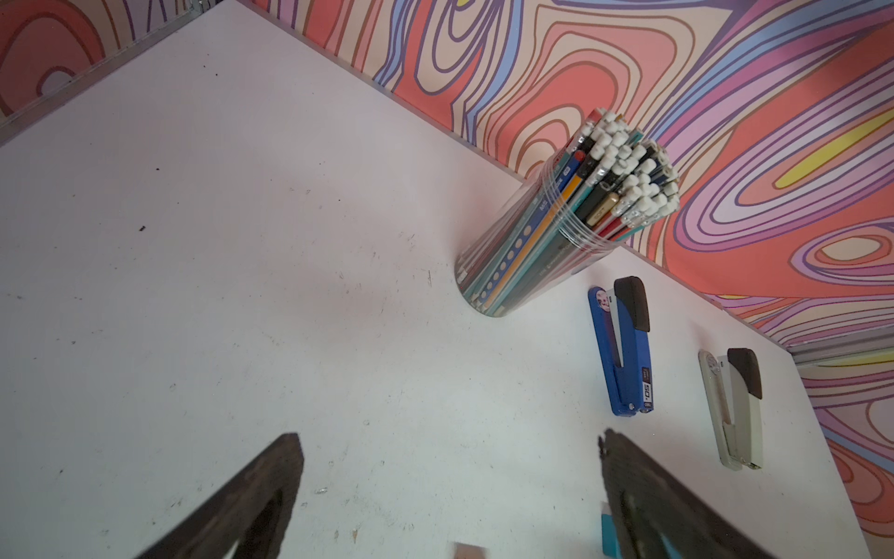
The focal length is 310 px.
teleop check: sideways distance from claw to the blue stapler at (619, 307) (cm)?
20.6cm to the right
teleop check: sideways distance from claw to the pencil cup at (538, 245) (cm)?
6.9cm to the right
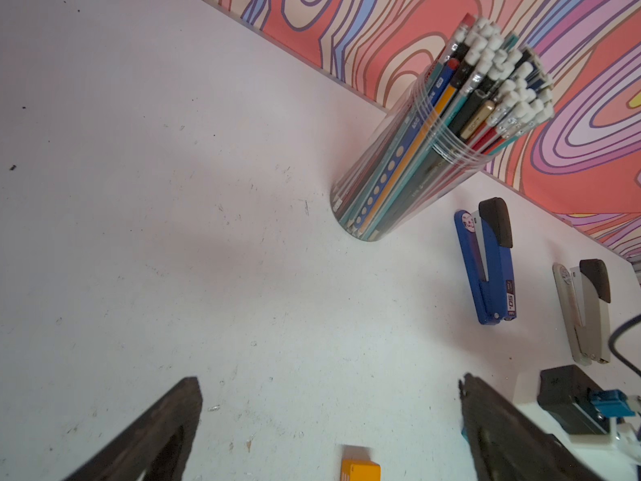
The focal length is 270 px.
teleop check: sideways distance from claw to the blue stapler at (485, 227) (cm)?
20.4cm to the right
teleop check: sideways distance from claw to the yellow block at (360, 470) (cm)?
2.4cm to the right
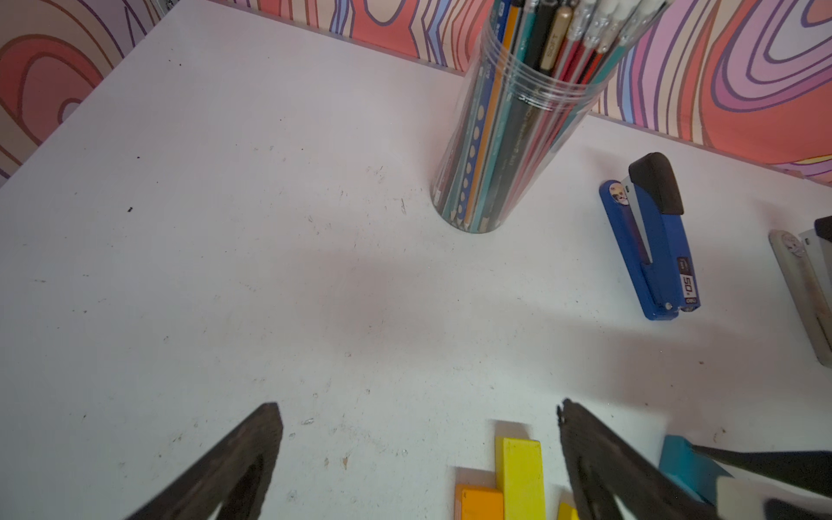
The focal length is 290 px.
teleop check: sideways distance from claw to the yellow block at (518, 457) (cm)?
6.9cm to the right
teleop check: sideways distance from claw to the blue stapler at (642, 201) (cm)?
22.4cm to the right
